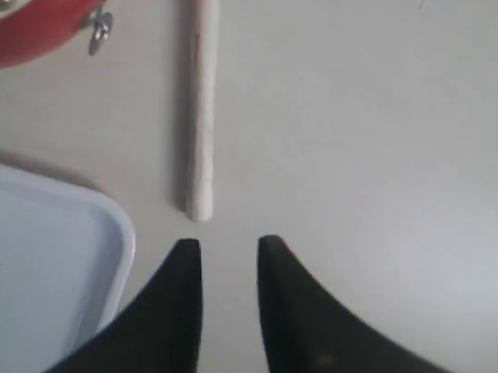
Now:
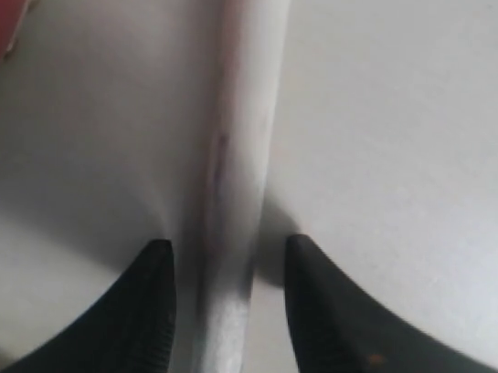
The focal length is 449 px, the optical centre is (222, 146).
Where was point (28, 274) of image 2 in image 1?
[98, 125]
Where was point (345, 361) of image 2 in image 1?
on the gripper
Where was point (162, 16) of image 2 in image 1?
out of view
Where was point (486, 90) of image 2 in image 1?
[302, 16]
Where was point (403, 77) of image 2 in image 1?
[268, 12]
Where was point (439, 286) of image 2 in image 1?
[298, 111]
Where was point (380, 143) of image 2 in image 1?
[262, 43]
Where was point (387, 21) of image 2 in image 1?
out of view
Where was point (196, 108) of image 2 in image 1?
[178, 31]
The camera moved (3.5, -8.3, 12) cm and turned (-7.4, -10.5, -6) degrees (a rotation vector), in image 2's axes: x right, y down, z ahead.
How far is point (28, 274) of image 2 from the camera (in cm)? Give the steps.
In image 1: (98, 125)
Lens distortion: small
With the camera's turn undone = (98, 125) rotated by (7.4, 10.5, 6) degrees = (188, 59)
Shift in y = 59 - 274 = -215 px
Pixels from centre = 59 - 146 = -87 px
Depth = (focal length * move down - pixels from centre * move ahead) / shift = (449 * (-8.3) - (-87) * 12) / (-215) = (-3726.7 - (-1044)) / (-215) = -2682.7 / (-215) = 12.5 cm
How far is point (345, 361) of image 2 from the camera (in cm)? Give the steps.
In image 1: it moves with the camera, so can't triangulate
Depth ~ 6.6 cm
